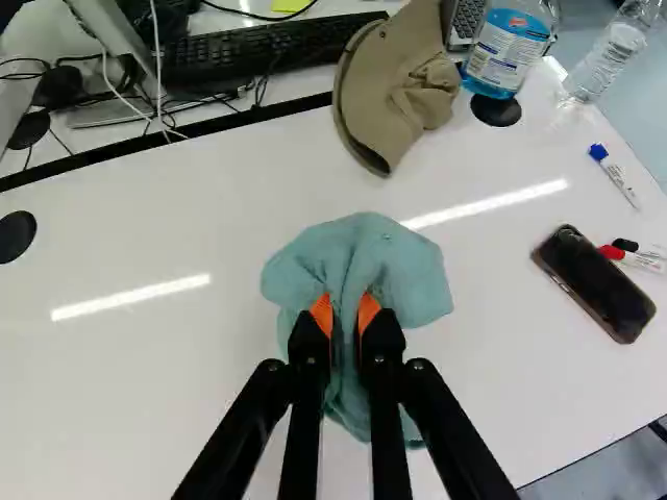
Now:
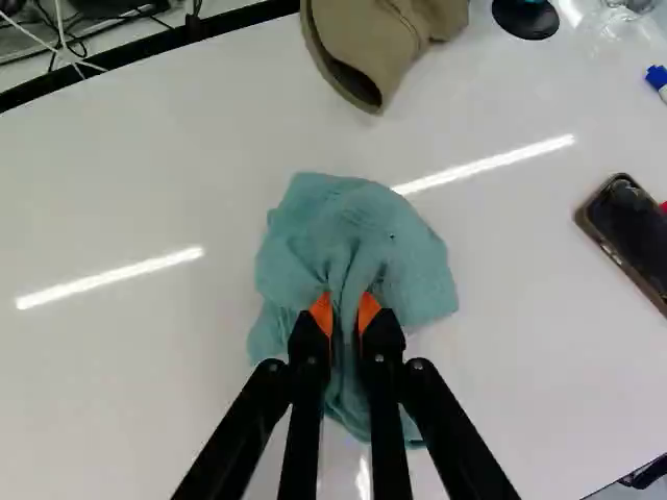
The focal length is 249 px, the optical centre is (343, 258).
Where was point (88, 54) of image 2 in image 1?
[175, 125]
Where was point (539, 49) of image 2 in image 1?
[506, 133]
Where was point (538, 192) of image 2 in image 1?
[504, 237]
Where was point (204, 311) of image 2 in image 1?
[256, 316]
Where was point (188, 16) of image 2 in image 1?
[252, 105]
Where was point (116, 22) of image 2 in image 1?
[197, 104]
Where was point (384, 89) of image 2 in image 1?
[390, 161]
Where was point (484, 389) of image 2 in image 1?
[465, 383]
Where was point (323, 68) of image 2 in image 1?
[348, 145]
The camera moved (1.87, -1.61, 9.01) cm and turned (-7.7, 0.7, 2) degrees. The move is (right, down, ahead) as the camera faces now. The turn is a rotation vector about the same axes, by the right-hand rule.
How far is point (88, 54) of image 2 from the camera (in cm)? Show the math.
In image 1: (175, 125)
Lens distortion: too large to triangulate
Depth by eye ≈ 29.6 cm
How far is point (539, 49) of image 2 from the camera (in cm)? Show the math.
In image 1: (506, 133)
Lens distortion: too large to triangulate
Depth by eye ≈ 30.0 cm
